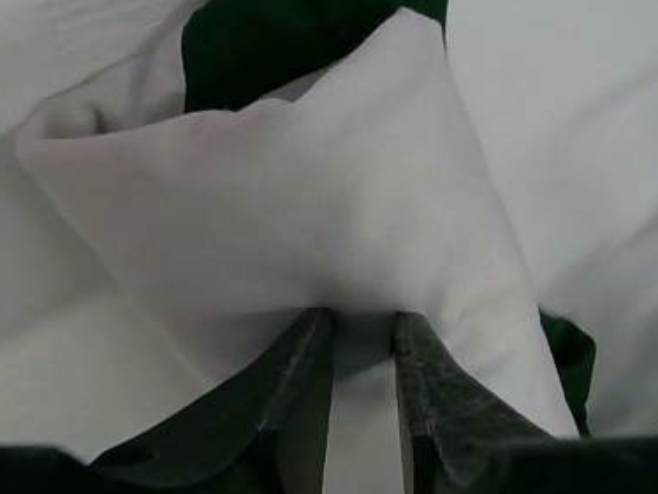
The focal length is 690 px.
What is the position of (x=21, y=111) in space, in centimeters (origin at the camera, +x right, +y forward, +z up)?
(-6.6, 15.4, 2.9)

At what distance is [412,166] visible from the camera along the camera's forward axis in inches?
6.25

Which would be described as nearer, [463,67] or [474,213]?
[474,213]

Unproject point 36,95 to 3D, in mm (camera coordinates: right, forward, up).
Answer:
(-63, 154, 33)

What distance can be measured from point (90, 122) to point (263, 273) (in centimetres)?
5.1

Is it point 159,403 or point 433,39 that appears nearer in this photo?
point 433,39

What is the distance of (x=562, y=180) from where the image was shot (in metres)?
0.251

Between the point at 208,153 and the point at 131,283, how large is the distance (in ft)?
0.122

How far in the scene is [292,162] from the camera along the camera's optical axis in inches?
5.73

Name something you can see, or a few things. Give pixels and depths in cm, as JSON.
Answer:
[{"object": "cream-white t-shirt", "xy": [333, 220], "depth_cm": 15.1}]

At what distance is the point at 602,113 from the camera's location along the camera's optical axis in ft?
0.822

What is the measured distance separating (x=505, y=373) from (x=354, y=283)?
5.1 cm

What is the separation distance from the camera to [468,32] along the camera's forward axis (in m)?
0.207

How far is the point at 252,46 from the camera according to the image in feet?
0.544

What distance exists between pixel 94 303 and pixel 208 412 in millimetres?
98

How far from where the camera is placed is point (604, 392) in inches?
12.38

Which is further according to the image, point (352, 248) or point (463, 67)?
point (463, 67)

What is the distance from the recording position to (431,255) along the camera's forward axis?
0.162 meters
